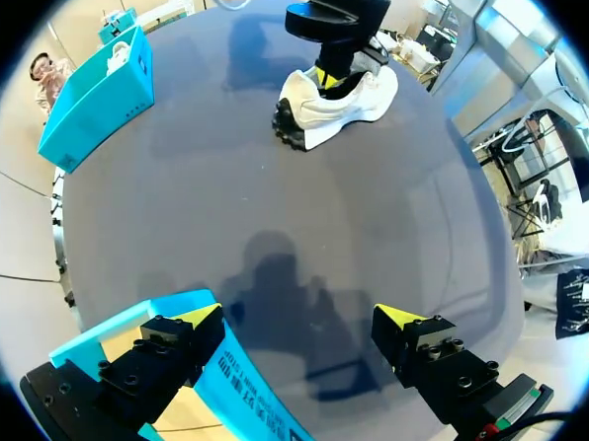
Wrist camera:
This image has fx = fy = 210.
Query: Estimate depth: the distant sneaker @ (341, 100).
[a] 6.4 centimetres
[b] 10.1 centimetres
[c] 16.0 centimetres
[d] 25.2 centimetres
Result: d
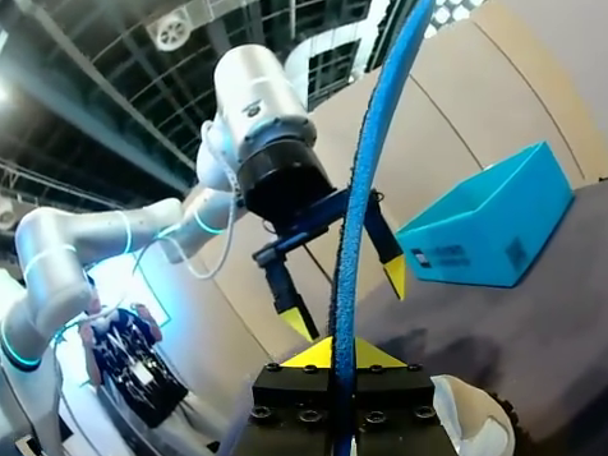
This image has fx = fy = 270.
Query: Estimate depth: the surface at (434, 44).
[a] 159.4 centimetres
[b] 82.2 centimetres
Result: a
